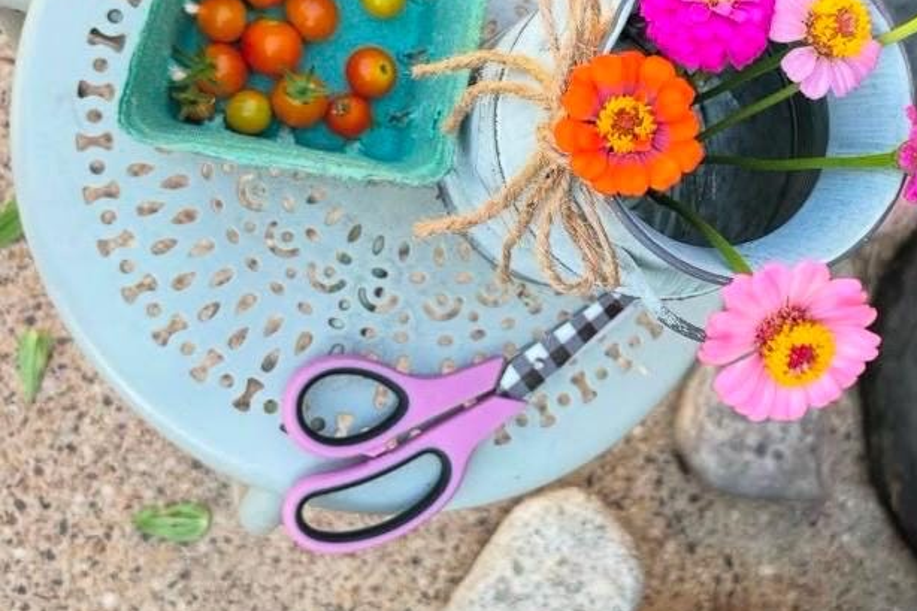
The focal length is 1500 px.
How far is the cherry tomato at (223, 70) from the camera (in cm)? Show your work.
Edge pixels: (223, 43), (223, 99)
Real span: about 3.2 cm
Span in pixels = 99 - 43 = 56 px
Distance from the camera = focal length * real span / span in pixels = 1500 * 3.2 / 56 = 85.7 cm
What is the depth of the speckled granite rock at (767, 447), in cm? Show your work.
Edge pixels: (672, 422), (827, 466)
Real span: about 14.1 cm
Span in pixels = sqrt((827 - 672)^2 + (466 - 422)^2) = 161 px
Distance from the camera = focal length * real span / span in pixels = 1500 * 14.1 / 161 = 131.4 cm
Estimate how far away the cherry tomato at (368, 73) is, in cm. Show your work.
Edge pixels: (370, 46), (370, 100)
Real span: about 3.2 cm
Span in pixels = 100 - 46 = 54 px
Distance from the camera = focal length * real span / span in pixels = 1500 * 3.2 / 54 = 88.9 cm
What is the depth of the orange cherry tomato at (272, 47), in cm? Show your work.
Edge pixels: (241, 47), (303, 47)
Real span: about 3.6 cm
Span in pixels = 303 - 241 = 62 px
Distance from the camera = focal length * real span / span in pixels = 1500 * 3.6 / 62 = 87.1 cm
